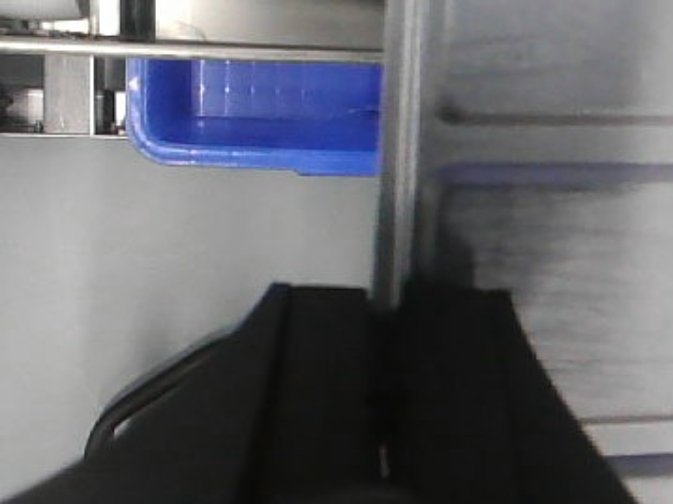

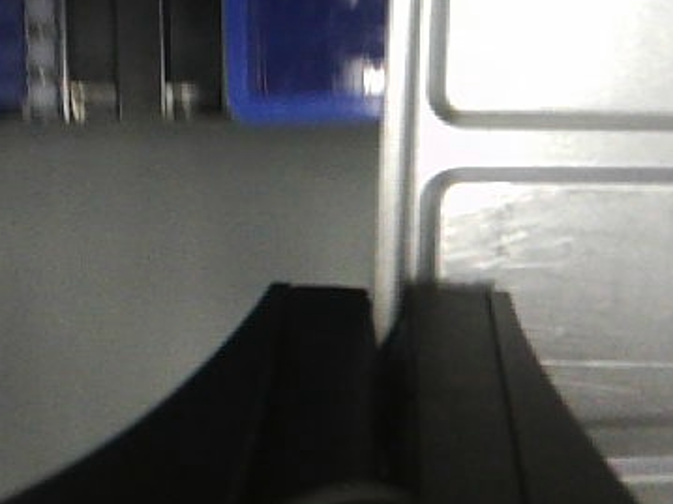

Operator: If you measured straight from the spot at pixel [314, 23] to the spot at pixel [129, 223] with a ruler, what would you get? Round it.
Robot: 31cm
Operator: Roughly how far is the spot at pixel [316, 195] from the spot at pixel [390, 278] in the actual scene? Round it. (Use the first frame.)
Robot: 88cm
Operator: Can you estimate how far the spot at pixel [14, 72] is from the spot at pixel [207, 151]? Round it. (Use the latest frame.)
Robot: 21cm
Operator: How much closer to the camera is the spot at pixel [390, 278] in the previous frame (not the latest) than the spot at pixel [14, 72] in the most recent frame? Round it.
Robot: 81cm
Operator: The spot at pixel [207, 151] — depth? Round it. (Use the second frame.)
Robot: 97cm
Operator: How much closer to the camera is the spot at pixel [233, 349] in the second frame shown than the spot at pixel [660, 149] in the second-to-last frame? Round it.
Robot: 4cm
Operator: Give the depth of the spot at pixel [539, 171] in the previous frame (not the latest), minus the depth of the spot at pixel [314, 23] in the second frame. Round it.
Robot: -91cm
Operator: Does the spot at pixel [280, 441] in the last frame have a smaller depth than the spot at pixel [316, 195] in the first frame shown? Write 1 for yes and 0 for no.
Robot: 1
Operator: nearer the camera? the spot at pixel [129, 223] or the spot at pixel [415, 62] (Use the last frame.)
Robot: the spot at pixel [415, 62]
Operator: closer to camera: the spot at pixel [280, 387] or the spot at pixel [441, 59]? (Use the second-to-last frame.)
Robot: the spot at pixel [280, 387]
